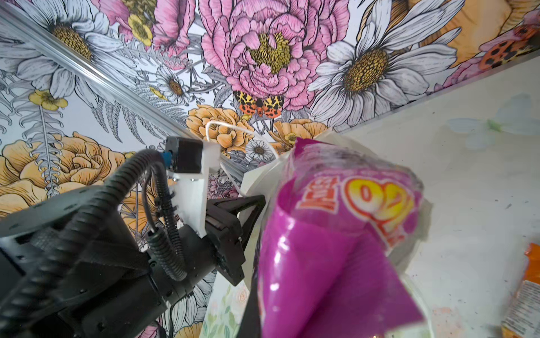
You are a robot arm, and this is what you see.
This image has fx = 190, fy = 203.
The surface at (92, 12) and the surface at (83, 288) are sixty-five centimetres apart.
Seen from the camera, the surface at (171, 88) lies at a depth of sixty-two centimetres.
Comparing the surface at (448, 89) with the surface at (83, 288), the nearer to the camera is the surface at (83, 288).
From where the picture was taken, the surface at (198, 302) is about seventy centimetres away.
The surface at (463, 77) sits forty-two centimetres from the camera.
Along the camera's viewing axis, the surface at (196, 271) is nineteen centimetres out.
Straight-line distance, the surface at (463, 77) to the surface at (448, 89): three centimetres.
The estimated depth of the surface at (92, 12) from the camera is forty-seven centimetres.
